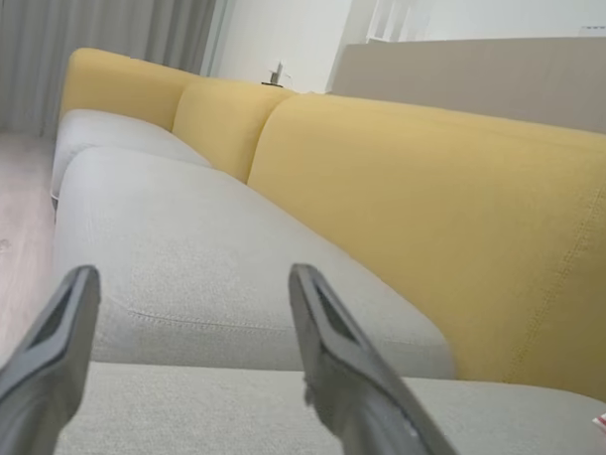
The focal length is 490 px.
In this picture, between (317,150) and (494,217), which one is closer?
(494,217)

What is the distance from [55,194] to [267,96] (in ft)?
2.75

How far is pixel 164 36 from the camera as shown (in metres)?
3.36

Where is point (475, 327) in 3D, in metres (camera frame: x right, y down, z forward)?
(0.260, 0.155, 0.820)

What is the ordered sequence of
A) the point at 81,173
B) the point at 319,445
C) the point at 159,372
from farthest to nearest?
the point at 81,173
the point at 159,372
the point at 319,445

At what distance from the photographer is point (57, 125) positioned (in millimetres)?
3160

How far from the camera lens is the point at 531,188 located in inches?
31.68

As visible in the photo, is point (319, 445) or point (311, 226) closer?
point (319, 445)

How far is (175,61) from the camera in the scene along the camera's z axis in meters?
3.44

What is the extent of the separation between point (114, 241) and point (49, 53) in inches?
117.80

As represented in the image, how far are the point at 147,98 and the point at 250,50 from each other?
0.64 metres

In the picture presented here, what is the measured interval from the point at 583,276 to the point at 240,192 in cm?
81.0

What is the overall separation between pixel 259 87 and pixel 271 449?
5.509 ft

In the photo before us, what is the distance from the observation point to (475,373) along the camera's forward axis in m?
0.81

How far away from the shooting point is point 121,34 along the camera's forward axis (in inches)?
126.50

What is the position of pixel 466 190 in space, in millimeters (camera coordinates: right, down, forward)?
(266, -62, 895)

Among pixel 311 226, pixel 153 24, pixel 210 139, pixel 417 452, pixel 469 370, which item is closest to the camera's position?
pixel 417 452

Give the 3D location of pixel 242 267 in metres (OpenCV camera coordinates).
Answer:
(-0.088, 0.058, 0.700)

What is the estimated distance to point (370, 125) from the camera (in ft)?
3.87

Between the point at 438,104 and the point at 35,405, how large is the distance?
1496 millimetres

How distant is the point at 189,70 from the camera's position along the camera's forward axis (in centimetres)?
352.0

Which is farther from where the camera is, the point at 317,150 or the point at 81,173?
the point at 317,150

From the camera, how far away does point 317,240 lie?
1.04 metres
